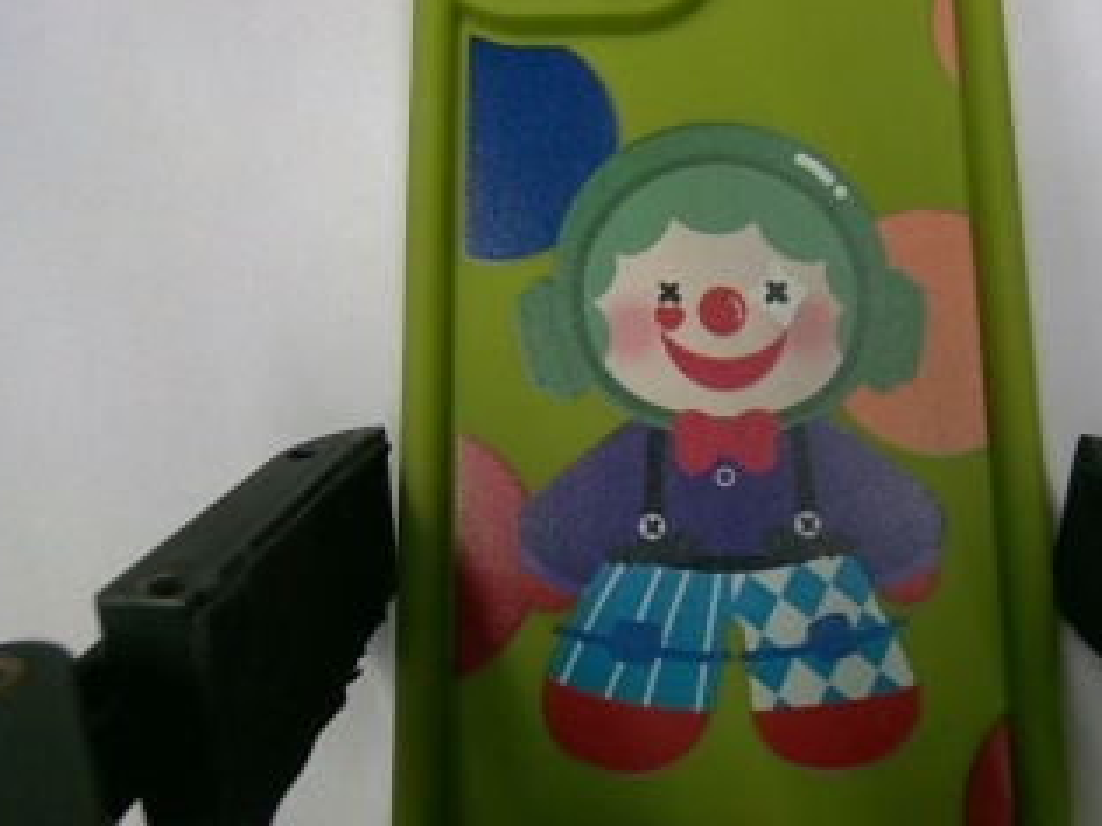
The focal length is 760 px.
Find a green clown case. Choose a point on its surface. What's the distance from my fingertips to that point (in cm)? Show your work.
Where the fingertips would meet: pixel (706, 464), depth: about 11.2 cm
Green clown case: pixel (725, 610), depth: about 8.0 cm
Forward = object depth - fingertip depth = 8.0 - 11.2 = -3.2 cm
Right of the fingertips: about -0.1 cm
Down from the fingertips: about 1.3 cm
Total distance = sqrt(forward^2 + right^2 + down^2) = sqrt((-3.2)^2 + (-0.1)^2 + 1.3^2) = 3.5 cm
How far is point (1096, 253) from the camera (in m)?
0.10
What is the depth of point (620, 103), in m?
0.09
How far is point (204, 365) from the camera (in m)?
0.10
